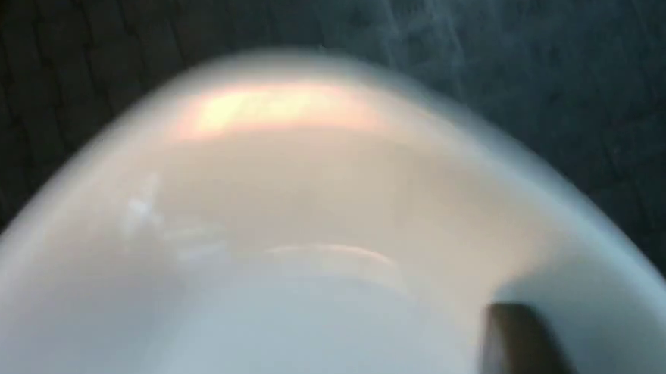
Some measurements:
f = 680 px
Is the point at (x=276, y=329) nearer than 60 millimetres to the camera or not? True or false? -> False
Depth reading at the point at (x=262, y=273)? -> 119 millimetres
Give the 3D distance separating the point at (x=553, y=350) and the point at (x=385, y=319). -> 28 millimetres
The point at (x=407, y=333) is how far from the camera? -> 113 millimetres
